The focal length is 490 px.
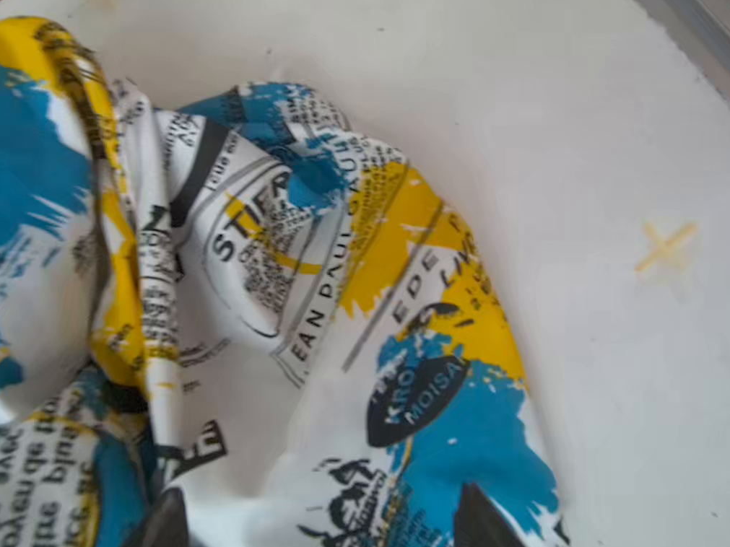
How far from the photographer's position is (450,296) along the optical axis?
178 millimetres

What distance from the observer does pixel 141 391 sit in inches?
6.70

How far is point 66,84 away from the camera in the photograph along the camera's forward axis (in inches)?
6.46

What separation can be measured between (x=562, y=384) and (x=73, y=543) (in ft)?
0.538

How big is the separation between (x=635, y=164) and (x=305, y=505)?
0.163 m

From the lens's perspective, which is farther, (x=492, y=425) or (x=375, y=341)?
(x=492, y=425)

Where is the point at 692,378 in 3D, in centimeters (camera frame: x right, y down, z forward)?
(11.1, 3.3, 18.0)

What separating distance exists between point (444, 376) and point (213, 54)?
18.5 cm

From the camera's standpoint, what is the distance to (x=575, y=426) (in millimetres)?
188

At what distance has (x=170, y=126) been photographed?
6.86 inches

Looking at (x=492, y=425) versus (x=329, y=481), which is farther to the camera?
(x=492, y=425)

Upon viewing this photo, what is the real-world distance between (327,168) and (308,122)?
0.021 metres

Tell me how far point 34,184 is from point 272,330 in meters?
0.094

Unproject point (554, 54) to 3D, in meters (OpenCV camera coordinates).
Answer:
(0.076, -0.083, 0.199)

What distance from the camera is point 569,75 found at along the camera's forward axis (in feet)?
0.645

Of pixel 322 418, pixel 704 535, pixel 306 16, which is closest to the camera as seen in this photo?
pixel 322 418

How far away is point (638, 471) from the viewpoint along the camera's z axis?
7.16 inches

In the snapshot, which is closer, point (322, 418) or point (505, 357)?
point (322, 418)

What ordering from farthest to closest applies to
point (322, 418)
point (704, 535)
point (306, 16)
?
point (306, 16)
point (704, 535)
point (322, 418)

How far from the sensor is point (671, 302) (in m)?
0.183

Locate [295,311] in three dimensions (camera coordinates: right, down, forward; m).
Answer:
(-0.028, 0.014, 0.192)

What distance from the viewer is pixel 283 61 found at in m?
0.228

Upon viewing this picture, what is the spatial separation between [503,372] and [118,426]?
13.3 centimetres
